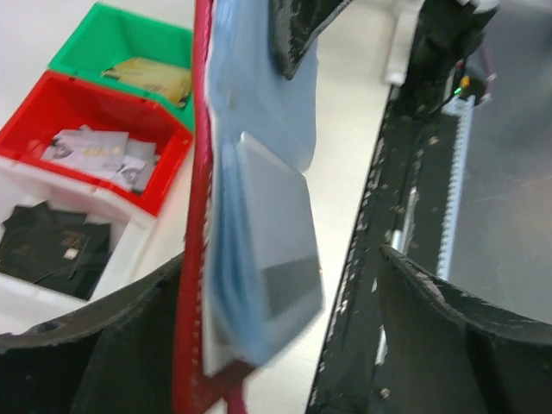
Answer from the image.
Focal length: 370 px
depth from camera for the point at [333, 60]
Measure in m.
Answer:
Around 0.588 m.
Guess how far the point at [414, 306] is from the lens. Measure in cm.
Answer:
It's about 9.3 cm away.
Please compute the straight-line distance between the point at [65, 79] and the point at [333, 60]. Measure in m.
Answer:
roughly 0.375 m
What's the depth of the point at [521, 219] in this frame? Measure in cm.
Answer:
50.2 cm.
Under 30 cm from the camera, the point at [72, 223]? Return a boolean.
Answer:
False
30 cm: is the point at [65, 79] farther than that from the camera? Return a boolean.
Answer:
True
